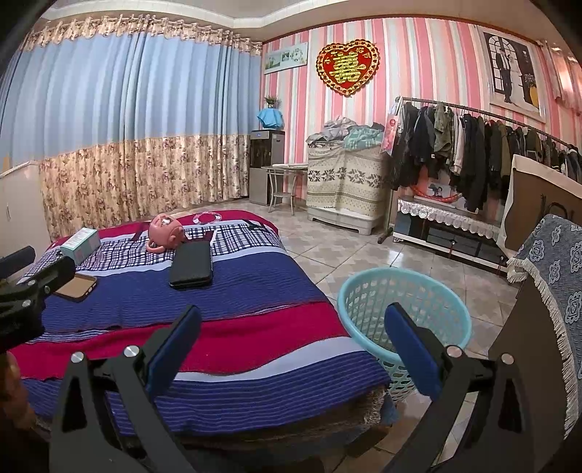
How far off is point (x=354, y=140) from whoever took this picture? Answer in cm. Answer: 181
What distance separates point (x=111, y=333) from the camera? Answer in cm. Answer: 21
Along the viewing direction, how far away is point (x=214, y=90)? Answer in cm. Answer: 232
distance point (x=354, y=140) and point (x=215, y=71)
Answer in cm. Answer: 208
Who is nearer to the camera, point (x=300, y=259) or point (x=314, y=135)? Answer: point (x=300, y=259)
